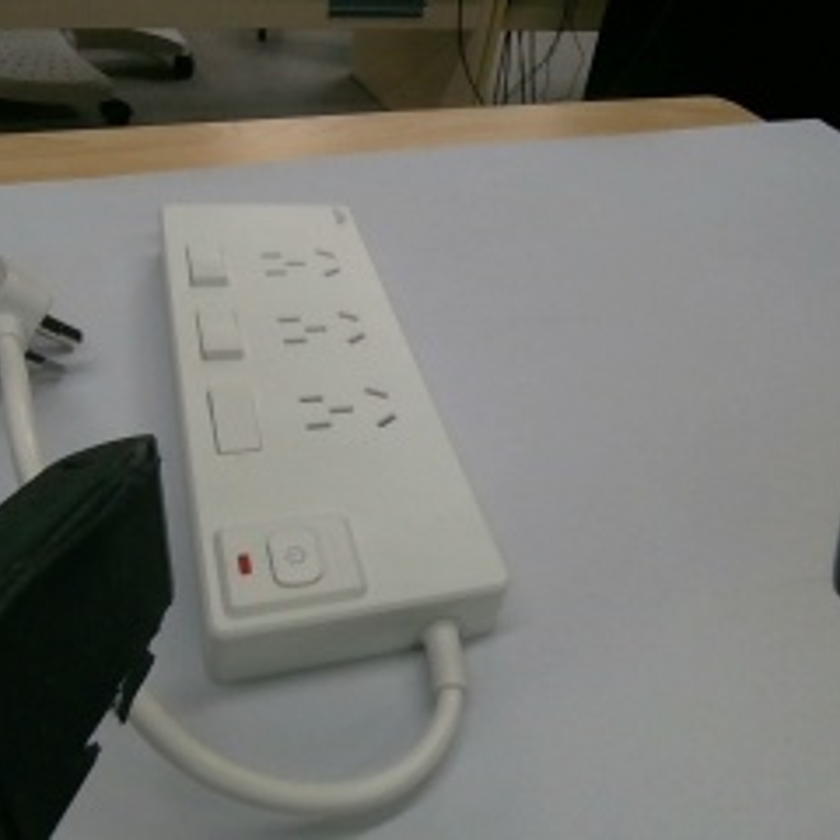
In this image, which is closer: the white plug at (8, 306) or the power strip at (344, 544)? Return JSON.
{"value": "power strip"}
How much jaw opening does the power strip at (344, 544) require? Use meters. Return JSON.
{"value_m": 0.083}
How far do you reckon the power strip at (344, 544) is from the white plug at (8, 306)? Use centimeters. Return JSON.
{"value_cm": 14.1}
